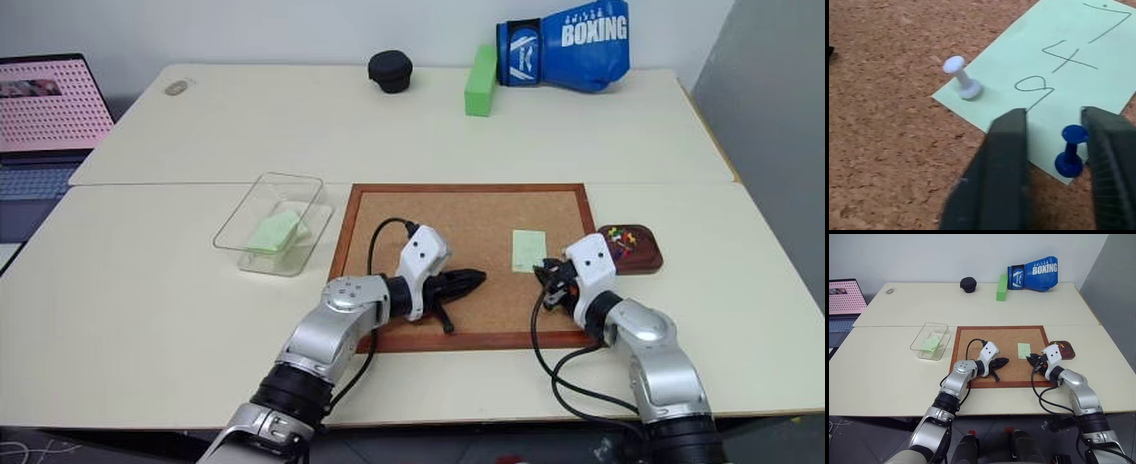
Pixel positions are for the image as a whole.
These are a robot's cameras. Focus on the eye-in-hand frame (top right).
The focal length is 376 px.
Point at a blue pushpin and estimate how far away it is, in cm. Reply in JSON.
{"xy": [1071, 148], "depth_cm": 9.6}
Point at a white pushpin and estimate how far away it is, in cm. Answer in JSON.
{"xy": [963, 77], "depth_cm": 11.3}
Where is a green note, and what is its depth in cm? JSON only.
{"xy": [1074, 69], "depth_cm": 12.5}
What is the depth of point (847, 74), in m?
0.123
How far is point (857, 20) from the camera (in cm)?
14.2
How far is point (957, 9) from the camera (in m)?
0.147
